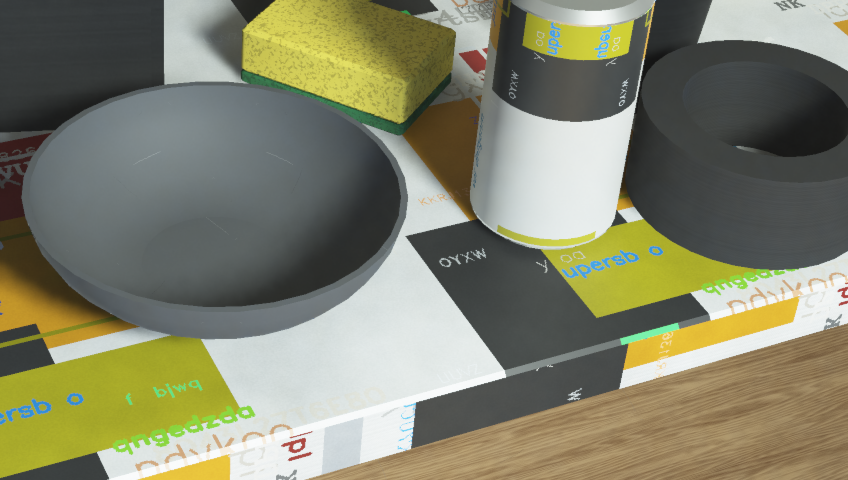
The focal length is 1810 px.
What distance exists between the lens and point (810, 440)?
5.344ft

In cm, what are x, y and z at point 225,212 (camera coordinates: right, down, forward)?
(-8.7, -1.2, 79.2)

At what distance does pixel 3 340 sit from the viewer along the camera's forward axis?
721mm

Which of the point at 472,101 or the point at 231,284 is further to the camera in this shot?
the point at 472,101

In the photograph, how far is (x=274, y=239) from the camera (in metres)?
0.780

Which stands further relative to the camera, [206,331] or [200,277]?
[200,277]

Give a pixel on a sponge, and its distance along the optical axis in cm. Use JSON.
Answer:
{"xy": [351, 58], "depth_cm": 84.8}

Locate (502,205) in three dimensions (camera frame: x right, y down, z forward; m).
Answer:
(0.034, -0.015, 0.786)

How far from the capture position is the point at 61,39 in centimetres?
80.7

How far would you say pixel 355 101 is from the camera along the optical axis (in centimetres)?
85.5

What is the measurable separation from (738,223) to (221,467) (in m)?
0.252

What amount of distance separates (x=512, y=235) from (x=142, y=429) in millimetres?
193

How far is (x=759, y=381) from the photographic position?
1.686 meters

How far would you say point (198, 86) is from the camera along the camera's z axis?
31.41 inches

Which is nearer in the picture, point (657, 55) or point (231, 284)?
point (231, 284)

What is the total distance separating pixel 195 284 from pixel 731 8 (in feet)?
1.220

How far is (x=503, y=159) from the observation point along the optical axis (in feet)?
2.535

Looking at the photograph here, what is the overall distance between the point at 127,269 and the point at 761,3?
0.407m
